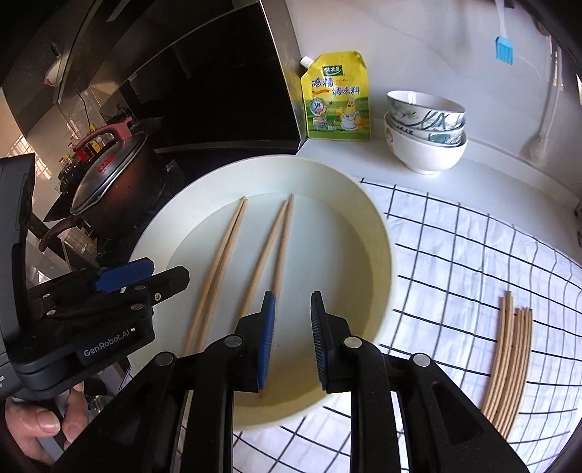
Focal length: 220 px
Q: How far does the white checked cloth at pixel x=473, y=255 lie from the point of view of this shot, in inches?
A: Approximately 8.3 in.
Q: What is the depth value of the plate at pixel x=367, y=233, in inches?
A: About 8.5 in.
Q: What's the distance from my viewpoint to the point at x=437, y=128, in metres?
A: Depth: 0.208 m.
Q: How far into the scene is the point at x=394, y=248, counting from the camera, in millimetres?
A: Around 160 mm.
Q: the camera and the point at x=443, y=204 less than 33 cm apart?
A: yes
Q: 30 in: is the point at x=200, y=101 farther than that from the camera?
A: no
